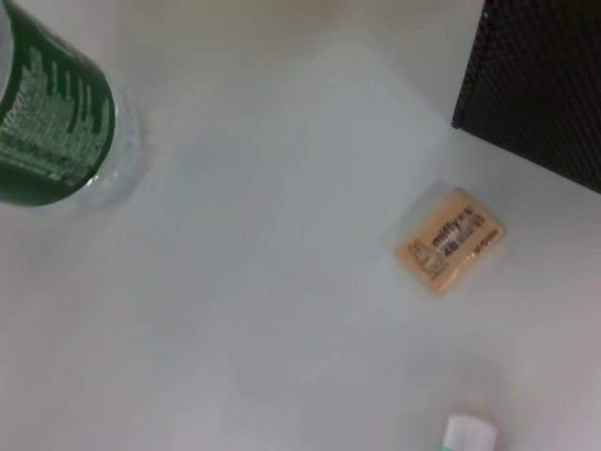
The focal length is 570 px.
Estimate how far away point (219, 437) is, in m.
0.21
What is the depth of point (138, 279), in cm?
22.2
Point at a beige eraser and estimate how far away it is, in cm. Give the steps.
Position in the image: (462, 232)
Endpoints: (416, 276), (483, 209)
Size in pixels = √((483 − 416)² + (276 − 209)²) = 95 px
True size ≈ 3.2 cm
Depth = focal length × true size ÷ size in pixels = 570 × 3.2 ÷ 95 = 19.2 cm
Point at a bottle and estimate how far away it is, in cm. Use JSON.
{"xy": [69, 127], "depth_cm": 17.7}
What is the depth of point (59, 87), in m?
0.17
